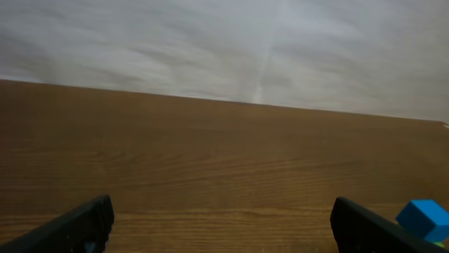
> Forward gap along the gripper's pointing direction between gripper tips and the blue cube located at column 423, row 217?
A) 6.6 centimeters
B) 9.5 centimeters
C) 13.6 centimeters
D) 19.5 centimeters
B)
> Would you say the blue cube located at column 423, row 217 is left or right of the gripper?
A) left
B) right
B)
